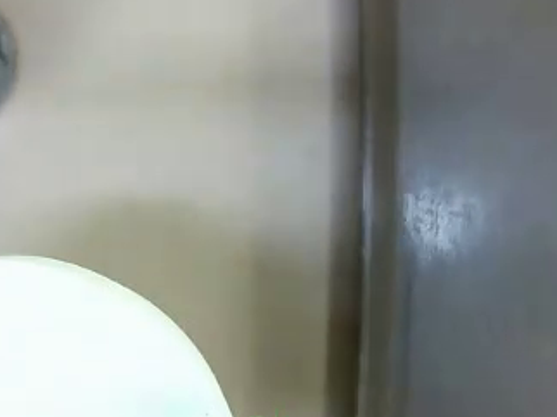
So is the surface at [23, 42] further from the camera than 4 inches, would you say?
Yes
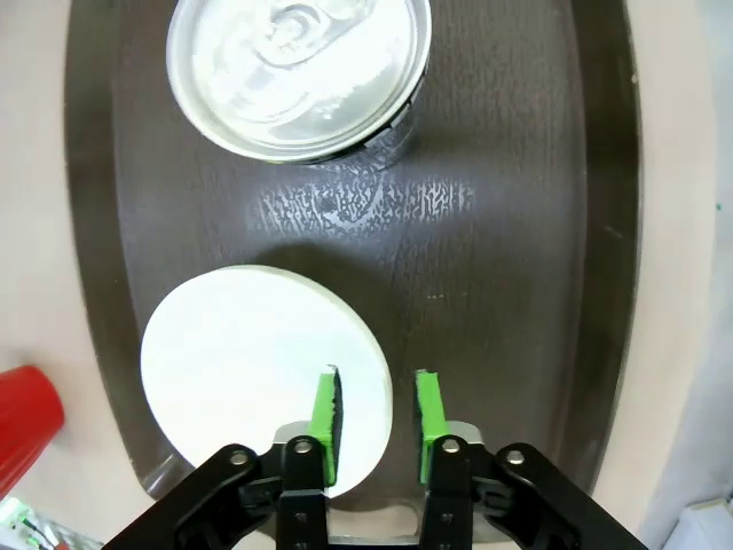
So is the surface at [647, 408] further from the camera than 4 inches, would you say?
Yes
